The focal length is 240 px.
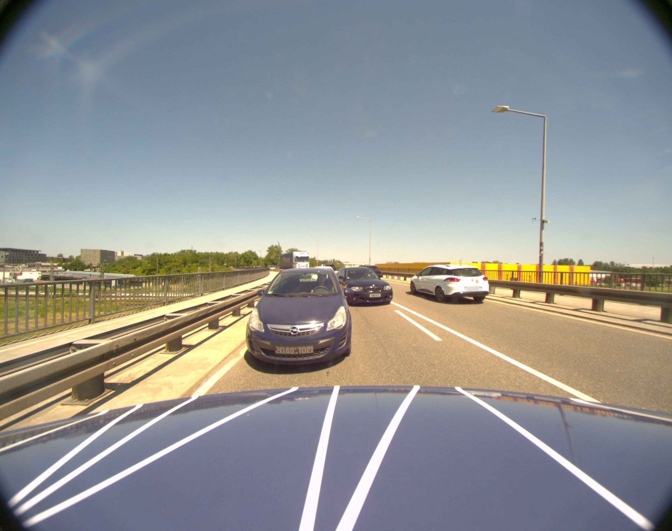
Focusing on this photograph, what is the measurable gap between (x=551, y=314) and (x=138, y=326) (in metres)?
11.2

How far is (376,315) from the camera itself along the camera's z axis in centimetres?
758

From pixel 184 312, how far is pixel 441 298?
884 centimetres

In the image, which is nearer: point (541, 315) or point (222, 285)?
point (541, 315)

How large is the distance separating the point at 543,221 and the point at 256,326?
45.1 feet

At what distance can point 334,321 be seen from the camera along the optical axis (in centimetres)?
360

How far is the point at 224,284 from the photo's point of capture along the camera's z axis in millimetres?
12165

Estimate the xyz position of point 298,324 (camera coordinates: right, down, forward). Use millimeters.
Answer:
(-562, 807, 3398)

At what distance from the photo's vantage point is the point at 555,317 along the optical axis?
675cm

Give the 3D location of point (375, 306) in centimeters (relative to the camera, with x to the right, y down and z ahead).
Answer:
(148, 148, 906)

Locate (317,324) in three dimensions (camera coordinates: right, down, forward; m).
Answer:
(-0.29, 0.82, 3.42)

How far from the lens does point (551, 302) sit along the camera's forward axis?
8.94m

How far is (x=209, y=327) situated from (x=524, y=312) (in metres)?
9.03

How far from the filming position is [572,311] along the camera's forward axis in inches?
284

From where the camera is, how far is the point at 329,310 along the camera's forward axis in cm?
392

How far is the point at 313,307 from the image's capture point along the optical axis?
13.1 ft

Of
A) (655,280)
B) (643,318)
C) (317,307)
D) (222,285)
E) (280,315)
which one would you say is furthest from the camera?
(222,285)

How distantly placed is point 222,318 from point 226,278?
27.3 ft

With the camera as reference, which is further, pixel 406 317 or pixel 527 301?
pixel 527 301

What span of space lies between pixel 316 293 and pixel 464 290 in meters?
5.30

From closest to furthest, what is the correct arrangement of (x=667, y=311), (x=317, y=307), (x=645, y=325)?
(x=317, y=307)
(x=667, y=311)
(x=645, y=325)

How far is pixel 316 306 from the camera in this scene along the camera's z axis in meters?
3.97
